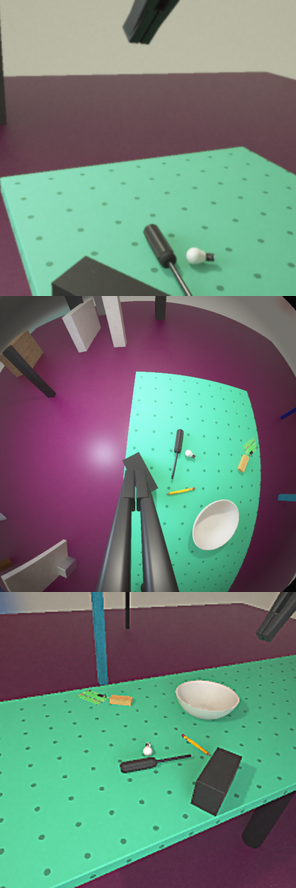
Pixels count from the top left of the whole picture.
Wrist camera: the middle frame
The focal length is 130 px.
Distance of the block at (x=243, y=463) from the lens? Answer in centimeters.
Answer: 39.1 cm
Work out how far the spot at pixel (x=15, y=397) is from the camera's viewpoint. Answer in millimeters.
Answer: 1235 mm
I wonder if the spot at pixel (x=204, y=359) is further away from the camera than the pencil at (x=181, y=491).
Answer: yes
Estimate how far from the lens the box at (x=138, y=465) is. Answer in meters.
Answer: 0.334 m
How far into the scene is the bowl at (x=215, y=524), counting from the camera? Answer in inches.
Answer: 13.8 in
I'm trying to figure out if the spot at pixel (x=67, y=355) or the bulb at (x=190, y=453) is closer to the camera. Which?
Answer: the bulb at (x=190, y=453)
